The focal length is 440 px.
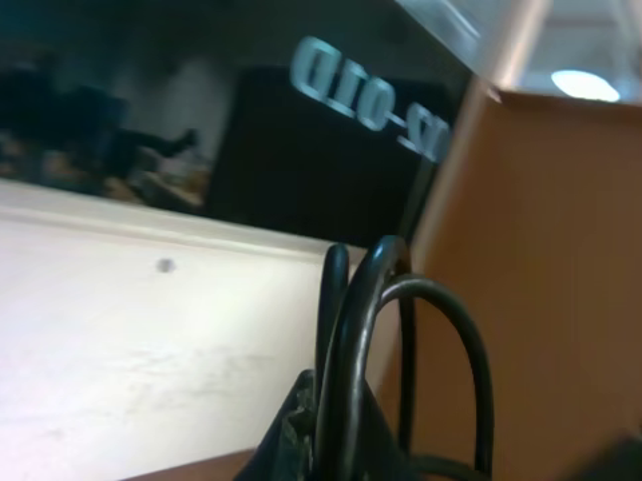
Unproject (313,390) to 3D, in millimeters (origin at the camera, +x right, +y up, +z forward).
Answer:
(-1, -29, 83)

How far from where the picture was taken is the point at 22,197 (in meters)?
0.468

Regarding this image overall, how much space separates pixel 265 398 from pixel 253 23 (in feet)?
1.976

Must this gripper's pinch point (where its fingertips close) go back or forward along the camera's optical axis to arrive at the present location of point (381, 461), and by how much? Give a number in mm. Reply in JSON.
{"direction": "back", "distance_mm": 37}

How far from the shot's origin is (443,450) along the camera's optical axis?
0.869m

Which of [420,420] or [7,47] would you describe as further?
[420,420]

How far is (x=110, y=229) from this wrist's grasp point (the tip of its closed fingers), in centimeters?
49.3

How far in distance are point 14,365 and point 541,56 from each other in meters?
1.258

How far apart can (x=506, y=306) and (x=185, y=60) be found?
2.281 feet

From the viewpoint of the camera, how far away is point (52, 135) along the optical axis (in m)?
0.489

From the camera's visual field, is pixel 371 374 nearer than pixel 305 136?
No

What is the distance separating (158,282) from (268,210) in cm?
21.1

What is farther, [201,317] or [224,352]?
[224,352]

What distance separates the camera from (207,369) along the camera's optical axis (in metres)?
0.671

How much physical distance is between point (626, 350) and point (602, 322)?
5.5 cm

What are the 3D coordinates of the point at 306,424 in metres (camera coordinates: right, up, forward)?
(-0.002, -0.029, 0.069)

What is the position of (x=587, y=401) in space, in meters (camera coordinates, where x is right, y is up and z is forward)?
(0.447, -0.270, 0.701)

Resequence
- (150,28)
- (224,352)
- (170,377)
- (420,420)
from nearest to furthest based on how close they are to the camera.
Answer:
(150,28) → (170,377) → (224,352) → (420,420)

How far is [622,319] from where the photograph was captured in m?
0.684

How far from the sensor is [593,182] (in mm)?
750

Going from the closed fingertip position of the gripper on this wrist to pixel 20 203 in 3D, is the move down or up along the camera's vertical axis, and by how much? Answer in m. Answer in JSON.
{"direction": "up", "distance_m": 0.072}

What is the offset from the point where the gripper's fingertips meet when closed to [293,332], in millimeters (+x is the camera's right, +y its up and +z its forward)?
(-51, -126, 669)

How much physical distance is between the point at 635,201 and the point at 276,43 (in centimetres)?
63.2

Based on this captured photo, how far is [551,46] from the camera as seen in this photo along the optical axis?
1.136 metres

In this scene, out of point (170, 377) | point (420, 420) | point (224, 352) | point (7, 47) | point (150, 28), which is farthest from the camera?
point (420, 420)

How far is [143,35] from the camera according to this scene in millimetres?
511

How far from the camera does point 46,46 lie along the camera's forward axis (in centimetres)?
45.9
